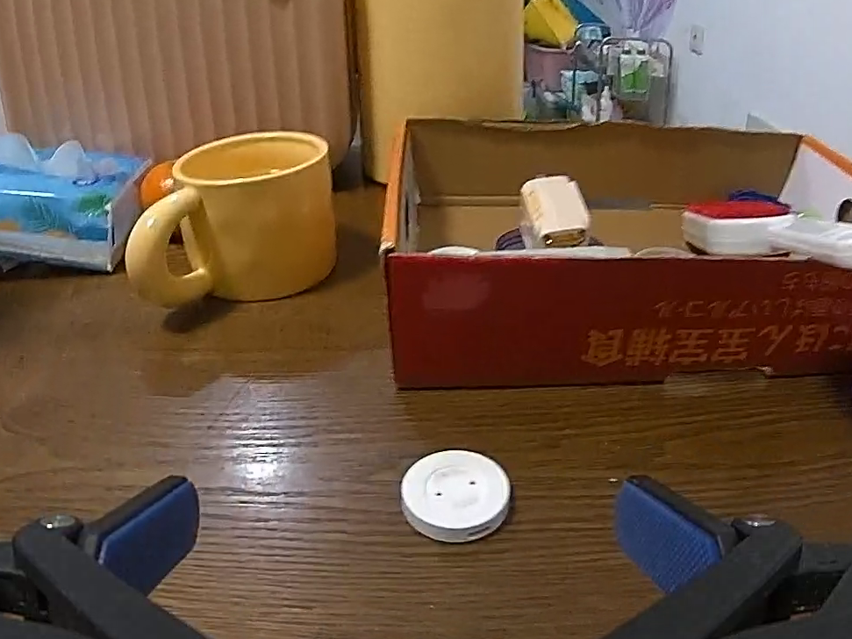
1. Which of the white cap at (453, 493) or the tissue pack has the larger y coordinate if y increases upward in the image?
the tissue pack
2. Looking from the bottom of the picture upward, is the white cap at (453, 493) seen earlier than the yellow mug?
yes
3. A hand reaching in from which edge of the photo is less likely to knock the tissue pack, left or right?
right
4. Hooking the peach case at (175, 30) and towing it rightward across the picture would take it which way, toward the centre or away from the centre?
toward the centre
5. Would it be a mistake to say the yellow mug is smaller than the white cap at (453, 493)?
yes
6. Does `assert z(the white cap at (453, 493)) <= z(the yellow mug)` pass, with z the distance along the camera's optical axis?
yes
